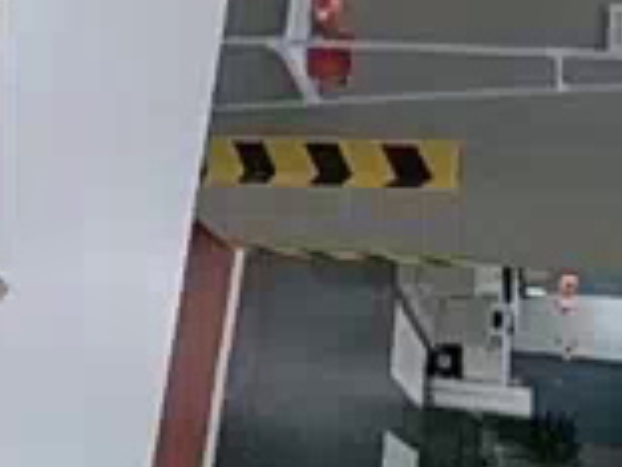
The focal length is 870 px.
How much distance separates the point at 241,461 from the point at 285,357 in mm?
623

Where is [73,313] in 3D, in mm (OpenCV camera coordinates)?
(-107, 36, 381)

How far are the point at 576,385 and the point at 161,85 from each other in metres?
13.55

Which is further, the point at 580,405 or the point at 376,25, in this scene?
the point at 580,405

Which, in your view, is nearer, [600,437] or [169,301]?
[169,301]

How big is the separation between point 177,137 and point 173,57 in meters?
0.04

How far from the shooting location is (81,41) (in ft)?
1.23

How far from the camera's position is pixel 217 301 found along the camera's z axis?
3033mm

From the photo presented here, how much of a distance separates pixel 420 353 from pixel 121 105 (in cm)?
789.3

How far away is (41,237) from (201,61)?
19.4cm

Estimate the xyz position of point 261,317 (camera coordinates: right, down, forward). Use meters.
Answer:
(-0.218, 0.340, 3.608)

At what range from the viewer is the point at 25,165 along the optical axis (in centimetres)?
33.5

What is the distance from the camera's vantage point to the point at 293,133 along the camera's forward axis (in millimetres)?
2216

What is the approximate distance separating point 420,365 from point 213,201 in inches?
234.29

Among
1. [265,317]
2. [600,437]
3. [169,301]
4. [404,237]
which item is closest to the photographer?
[169,301]

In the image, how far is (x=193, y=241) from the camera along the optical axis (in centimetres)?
283.8

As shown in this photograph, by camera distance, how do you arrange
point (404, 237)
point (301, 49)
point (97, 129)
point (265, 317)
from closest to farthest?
point (97, 129) < point (301, 49) < point (404, 237) < point (265, 317)

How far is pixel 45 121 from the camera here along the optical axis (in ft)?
1.15

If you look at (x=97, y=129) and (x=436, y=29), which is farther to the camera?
(x=436, y=29)

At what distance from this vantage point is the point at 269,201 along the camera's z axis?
7.978 feet

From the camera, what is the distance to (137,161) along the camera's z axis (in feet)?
1.43

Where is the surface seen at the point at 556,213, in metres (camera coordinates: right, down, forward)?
(0.573, -0.053, 2.286)

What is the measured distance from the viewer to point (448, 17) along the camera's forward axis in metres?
2.23
